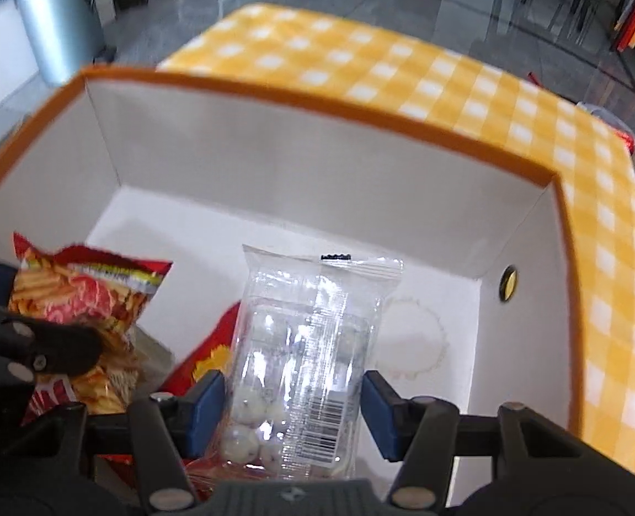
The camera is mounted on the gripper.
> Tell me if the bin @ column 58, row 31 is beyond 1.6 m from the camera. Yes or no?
no
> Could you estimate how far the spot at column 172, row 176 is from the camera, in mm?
~280 mm
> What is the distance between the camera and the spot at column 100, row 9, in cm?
~124.4 cm
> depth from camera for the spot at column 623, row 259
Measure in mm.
~318 mm
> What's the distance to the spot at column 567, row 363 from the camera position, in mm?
~143 mm
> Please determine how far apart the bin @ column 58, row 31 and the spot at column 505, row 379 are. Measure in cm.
~135.4 cm
